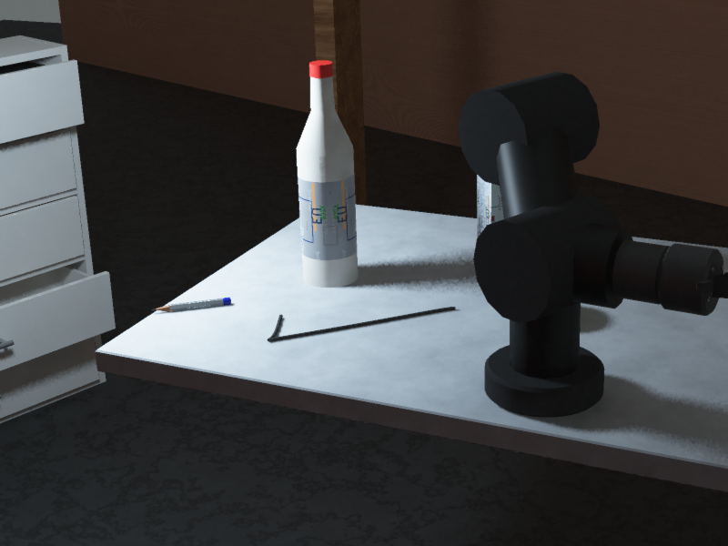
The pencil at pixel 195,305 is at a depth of 1.71 meters.
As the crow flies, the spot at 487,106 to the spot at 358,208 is 0.77 meters.
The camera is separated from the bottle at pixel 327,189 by 1.72 meters.
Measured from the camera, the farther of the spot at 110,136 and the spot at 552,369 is the spot at 110,136.
